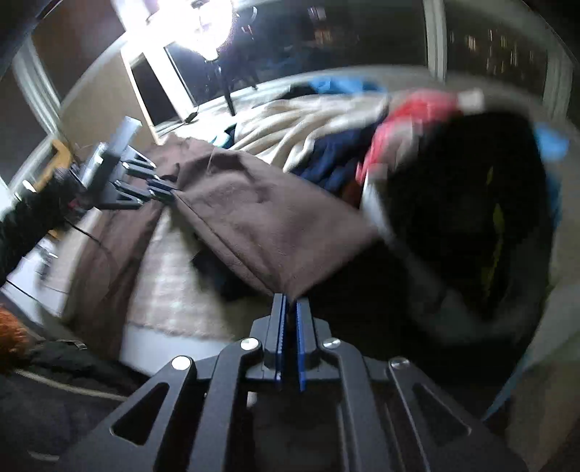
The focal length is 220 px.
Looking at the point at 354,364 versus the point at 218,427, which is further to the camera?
the point at 354,364

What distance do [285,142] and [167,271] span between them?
24.9cm

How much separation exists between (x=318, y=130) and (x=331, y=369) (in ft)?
0.84

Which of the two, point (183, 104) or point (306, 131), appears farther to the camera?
point (183, 104)

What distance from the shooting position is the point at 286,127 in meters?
0.29

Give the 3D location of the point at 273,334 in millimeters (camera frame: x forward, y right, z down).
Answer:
(85, -7, 38)

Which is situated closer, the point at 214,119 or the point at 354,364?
the point at 354,364

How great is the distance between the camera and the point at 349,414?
0.152ft

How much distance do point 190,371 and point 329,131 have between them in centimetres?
26.4

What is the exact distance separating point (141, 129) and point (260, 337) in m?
0.83

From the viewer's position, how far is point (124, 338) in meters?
0.26

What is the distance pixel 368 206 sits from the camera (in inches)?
6.76

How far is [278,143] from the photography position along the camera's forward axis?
27.6cm

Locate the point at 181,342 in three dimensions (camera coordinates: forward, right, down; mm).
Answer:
(240, -139, 129)

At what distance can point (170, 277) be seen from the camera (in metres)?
0.29

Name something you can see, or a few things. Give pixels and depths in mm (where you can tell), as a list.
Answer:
- dark sleeve [32,214]
- black garment [471,217]
- bed cover [170,290]: 281 mm
- brown garment [261,217]
- ring lamp [203,25]

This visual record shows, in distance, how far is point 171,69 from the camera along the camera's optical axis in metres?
0.53

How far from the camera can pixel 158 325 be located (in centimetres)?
26.0
